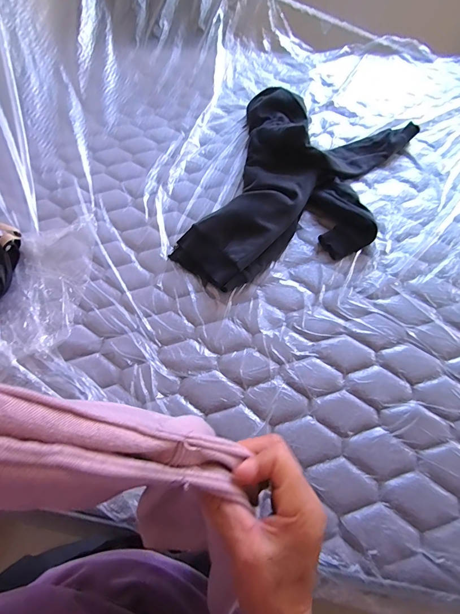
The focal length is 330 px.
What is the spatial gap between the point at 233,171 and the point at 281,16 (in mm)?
874

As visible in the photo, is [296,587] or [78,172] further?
[78,172]

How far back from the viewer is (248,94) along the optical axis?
52.49 inches

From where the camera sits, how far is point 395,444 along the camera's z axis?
67.2cm

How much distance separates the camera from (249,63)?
4.595ft

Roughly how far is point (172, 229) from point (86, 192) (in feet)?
1.126

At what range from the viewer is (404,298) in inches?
33.08

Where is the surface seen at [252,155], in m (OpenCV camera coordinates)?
(0.074, -0.488, 1.048)

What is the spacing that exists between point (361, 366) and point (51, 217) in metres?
1.026

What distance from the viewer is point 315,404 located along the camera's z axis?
0.722 meters

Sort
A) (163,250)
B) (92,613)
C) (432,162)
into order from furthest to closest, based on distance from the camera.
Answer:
(432,162), (163,250), (92,613)

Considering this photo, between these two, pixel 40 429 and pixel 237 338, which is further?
pixel 237 338

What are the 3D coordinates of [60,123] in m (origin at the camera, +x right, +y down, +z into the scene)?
(-0.613, -0.662, 1.175)

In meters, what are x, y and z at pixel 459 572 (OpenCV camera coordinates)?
(0.411, 0.476, 0.584)

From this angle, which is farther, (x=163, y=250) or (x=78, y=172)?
(x=78, y=172)

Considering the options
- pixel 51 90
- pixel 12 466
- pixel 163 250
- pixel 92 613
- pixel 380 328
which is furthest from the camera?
pixel 51 90

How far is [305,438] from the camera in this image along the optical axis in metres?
0.687

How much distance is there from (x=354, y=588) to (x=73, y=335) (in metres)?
0.794

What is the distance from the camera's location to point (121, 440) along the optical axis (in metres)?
0.164

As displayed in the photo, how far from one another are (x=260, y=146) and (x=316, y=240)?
363 millimetres

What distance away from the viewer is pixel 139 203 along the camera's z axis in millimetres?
1053

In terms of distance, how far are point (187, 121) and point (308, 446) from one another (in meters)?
1.208

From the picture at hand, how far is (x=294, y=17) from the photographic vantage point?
1.414 meters
